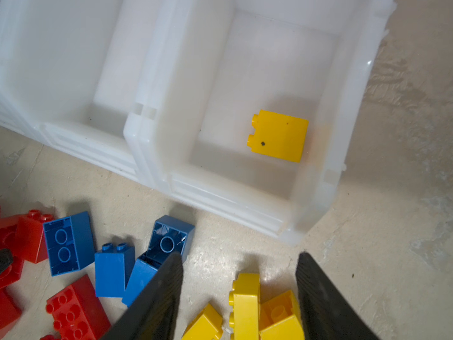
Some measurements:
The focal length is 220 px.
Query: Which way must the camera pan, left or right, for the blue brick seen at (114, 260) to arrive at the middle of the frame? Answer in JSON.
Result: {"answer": "left"}
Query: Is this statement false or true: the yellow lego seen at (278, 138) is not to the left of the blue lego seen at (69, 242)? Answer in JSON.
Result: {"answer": "true"}
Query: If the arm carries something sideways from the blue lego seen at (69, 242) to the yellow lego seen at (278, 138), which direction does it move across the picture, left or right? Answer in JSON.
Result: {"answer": "right"}
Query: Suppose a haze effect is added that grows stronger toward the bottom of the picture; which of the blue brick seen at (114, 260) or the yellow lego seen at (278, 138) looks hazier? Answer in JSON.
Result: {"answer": "the blue brick"}
